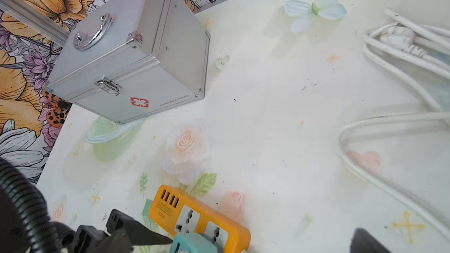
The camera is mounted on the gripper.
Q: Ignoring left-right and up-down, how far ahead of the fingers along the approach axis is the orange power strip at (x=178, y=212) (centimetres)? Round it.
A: ~16 centimetres
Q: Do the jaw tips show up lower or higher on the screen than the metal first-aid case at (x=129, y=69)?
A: lower
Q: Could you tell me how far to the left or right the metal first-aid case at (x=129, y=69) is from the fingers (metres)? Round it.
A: 0.18 metres left
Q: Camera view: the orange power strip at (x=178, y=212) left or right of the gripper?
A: left
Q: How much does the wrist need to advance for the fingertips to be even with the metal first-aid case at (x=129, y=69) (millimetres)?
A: ~294 millimetres
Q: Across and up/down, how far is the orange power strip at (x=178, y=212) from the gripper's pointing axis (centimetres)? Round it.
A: 9 centimetres left, 17 centimetres down
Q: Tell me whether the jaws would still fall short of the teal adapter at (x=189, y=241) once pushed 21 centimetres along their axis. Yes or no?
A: no
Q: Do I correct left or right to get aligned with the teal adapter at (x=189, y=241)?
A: left
